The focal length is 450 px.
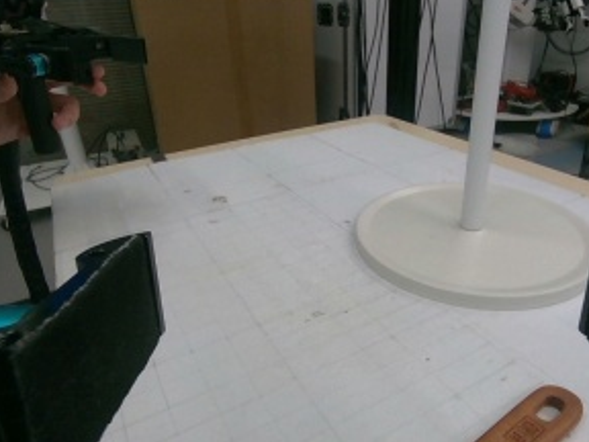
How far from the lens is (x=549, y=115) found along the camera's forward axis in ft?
8.58

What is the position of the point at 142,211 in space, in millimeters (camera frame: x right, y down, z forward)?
(-168, -10, 503)

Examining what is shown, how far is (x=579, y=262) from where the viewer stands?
319 mm

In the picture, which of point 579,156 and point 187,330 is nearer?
point 187,330

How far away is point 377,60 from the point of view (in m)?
1.54

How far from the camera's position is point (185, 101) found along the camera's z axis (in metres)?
1.94

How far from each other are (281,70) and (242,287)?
1828 millimetres

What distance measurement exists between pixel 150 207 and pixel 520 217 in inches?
15.12

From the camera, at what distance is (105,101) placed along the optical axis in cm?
249.5

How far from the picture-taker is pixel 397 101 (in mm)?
1510

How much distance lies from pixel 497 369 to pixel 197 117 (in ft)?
6.20

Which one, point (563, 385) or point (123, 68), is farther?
point (123, 68)

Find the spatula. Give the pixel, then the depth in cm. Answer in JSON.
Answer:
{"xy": [516, 438], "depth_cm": 20.5}

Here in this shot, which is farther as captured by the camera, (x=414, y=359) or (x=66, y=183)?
(x=66, y=183)

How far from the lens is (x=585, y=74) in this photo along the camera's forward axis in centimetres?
288.5

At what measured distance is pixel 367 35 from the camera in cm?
151.5

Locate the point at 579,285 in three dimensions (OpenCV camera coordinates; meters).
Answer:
(0.203, 0.046, 0.301)

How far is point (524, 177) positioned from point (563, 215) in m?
0.12
